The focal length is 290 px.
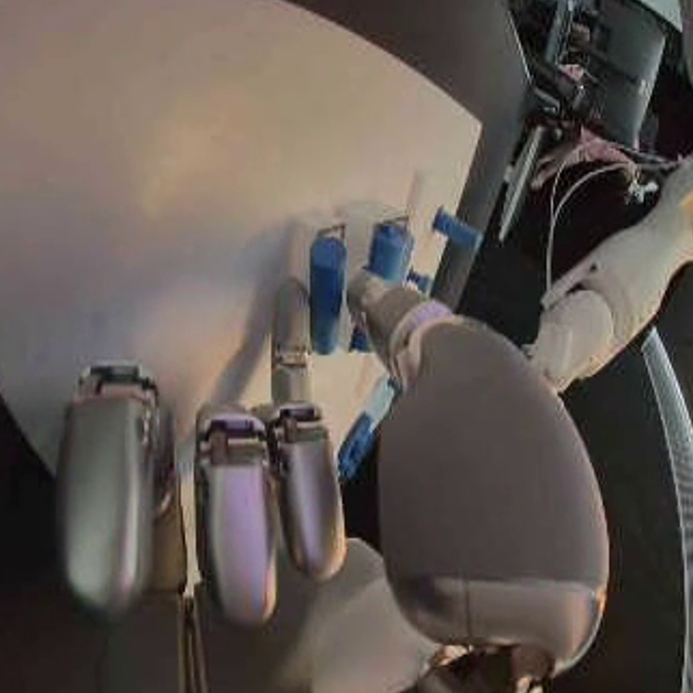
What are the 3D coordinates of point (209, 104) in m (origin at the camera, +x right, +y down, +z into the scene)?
(-0.039, -0.057, 0.068)

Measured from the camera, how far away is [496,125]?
13.15 inches

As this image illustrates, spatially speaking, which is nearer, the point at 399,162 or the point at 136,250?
the point at 136,250

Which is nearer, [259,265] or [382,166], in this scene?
[259,265]

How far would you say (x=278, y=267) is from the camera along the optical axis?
0.12m

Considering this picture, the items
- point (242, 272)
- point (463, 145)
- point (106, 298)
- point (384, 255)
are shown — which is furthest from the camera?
point (463, 145)

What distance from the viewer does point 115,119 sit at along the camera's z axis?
0.05m

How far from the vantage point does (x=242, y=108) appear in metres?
0.08

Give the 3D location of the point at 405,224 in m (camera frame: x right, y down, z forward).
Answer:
(0.034, -0.056, 0.161)

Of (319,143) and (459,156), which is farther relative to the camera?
(459,156)

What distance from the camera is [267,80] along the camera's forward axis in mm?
79

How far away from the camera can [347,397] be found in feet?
0.89

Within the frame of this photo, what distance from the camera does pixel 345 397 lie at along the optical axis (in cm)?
26.6

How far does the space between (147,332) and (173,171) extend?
4.1 centimetres

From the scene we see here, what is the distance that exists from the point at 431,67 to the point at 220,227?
6.24 inches

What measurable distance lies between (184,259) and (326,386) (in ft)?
0.48

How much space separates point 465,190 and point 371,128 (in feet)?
0.80

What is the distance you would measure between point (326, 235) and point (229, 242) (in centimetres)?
4.2

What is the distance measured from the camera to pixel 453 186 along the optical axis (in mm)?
269

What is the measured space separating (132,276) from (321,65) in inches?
3.54

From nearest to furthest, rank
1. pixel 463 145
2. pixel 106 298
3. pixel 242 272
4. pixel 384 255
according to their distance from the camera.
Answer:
pixel 106 298 → pixel 242 272 → pixel 384 255 → pixel 463 145

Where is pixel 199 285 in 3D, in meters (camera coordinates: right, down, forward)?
(-0.050, -0.017, 0.091)

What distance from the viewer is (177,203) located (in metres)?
0.07
